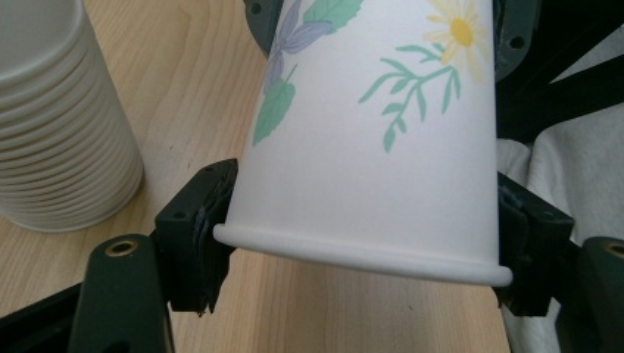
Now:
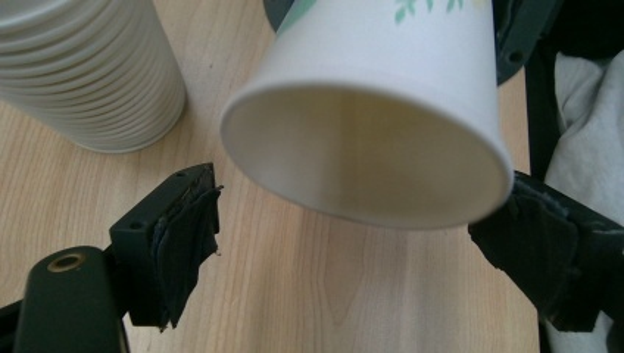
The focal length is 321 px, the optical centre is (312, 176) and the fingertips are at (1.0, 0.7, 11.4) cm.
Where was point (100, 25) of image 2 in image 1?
[57, 95]
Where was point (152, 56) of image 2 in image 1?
[108, 130]
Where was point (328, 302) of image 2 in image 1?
out of view
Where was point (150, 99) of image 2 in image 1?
[104, 172]
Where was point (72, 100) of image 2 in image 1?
[19, 169]
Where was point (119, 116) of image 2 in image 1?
[68, 189]
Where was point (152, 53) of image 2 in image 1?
[108, 127]
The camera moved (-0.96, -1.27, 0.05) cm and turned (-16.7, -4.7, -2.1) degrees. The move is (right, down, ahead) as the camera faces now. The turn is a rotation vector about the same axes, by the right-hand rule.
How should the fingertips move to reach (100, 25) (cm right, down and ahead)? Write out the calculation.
In image 1: (57, 95)
Lens distortion: small
Without the rotation = (57, 95) rotated by (16.7, 4.7, 2.1) degrees = (74, -17)
Parallax in y = -17 - 25 = -42 px
Pixels from centre = -17 - 176 = -193 px
Depth = (focal length · move down - pixels from centre · move ahead) / parallax = (321 · (-1.27) - (-193) · 0.05) / (-42) = (-407.67 - (-9.65)) / (-42) = -398.02 / (-42) = 9.5 cm
Right of the camera = (x - centre x) · depth / focal length = (100 - 312) · 9.5 / 321 = -6.3 cm
Down from the camera = (y - centre y) · depth / focal length = (25 - 176) · 9.5 / 321 = -4.5 cm
From the fingertips = (right, down, depth) - fingertips = (-6.3, -4.5, 9.5) - (1.0, 0.7, 11.4) = (-7.3, -5.2, -1.9) cm
Would the fingertips close on that exact spot? no
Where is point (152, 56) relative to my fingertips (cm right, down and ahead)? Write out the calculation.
In image 1: (108, 130)
Lens distortion: small
Without the rotation = (108, 130) rotated by (16.7, 4.7, 2.1) degrees = (131, 25)
Parallax in y = 25 - 56 = -31 px
Pixels from centre = 25 - 176 = -151 px
Depth = (focal length · move down - pixels from centre · move ahead) / parallax = (321 · (-1.27) - (-151) · 0.05) / (-31) = (-407.67 - (-7.55)) / (-31) = -400.12 / (-31) = 12.9 cm
Right of the camera = (x - centre x) · depth / focal length = (152 - 312) · 12.9 / 321 = -6.4 cm
Down from the camera = (y - centre y) · depth / focal length = (56 - 176) · 12.9 / 321 = -4.8 cm
From the fingertips = (right, down, depth) - fingertips = (-6.4, -4.8, 12.9) - (1.0, 0.7, 11.4) = (-7.4, -5.5, 1.5) cm
Would the fingertips close on that exact spot? no
